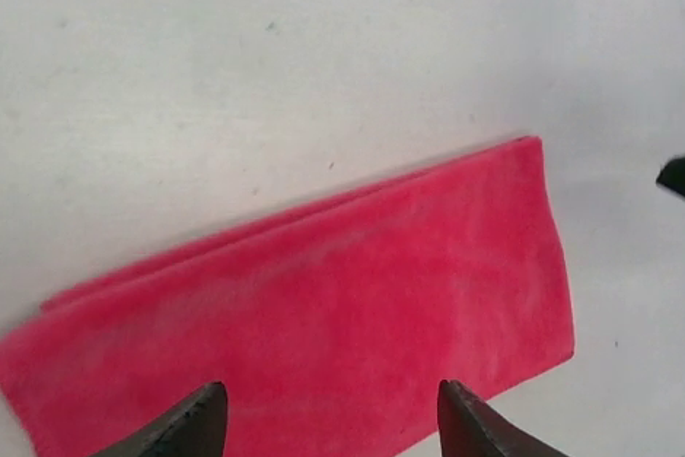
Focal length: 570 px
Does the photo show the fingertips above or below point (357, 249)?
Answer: below
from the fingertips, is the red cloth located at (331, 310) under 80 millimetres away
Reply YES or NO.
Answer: NO
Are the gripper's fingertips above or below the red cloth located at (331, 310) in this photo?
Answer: below
